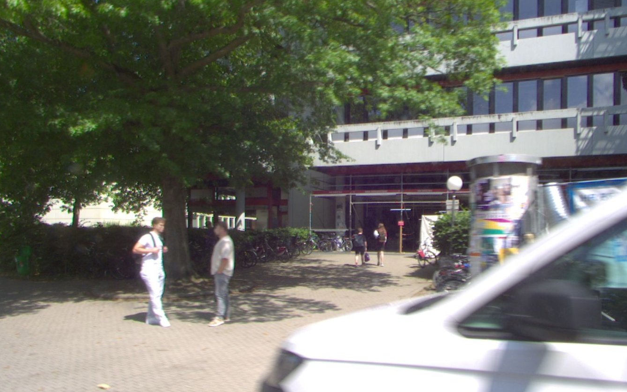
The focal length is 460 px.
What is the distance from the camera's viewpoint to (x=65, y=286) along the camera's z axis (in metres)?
13.1

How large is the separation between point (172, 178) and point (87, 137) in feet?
6.75

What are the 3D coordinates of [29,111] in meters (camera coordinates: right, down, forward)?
(-5.68, -1.59, 10.16)

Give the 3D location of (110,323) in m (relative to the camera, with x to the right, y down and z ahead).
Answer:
(-3.40, 2.08, 8.04)

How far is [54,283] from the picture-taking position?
1376cm

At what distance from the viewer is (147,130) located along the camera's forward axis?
35.0 ft

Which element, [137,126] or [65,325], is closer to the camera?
[65,325]

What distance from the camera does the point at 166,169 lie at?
11.5 metres

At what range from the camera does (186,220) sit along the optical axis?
12.4 meters

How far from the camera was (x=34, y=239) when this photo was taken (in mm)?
17390

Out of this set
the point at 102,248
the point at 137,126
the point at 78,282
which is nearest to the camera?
the point at 137,126

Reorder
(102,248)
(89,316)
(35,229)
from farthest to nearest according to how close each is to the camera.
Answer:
(102,248) → (35,229) → (89,316)

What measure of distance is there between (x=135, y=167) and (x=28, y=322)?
4.81 meters

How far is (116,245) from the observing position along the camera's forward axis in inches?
637

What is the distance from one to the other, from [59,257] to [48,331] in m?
10.4

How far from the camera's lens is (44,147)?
11832 millimetres

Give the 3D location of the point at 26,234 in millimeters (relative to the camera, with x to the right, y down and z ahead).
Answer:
(-10031, 1382, 17317)

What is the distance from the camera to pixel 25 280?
14849mm

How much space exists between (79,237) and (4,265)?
5.24 metres

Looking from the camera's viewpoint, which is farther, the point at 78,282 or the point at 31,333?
the point at 78,282

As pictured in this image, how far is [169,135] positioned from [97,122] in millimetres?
2863

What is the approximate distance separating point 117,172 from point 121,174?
0.48m
